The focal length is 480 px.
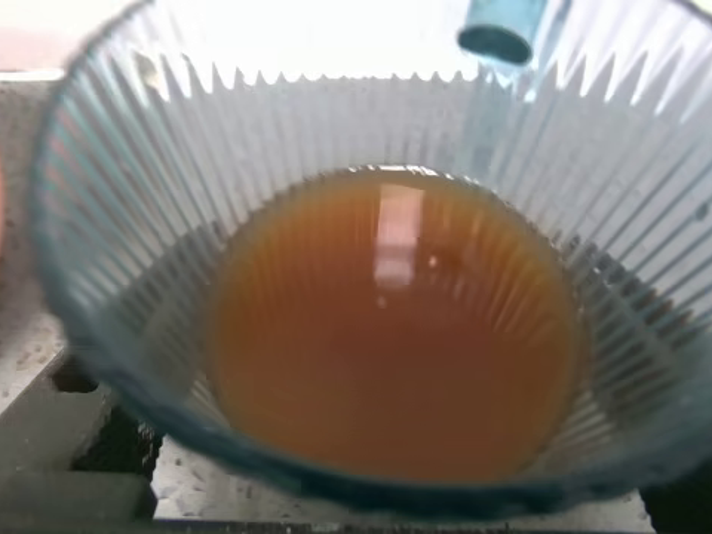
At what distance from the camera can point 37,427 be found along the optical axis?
68 mm

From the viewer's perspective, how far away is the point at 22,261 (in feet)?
0.547

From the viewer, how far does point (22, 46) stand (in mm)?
213

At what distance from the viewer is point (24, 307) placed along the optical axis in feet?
0.514

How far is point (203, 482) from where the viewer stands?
0.421 feet

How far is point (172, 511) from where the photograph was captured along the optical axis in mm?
124

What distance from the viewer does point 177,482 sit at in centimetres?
12.8

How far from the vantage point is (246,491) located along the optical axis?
5.01 inches

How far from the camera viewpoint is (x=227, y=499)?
0.126 meters
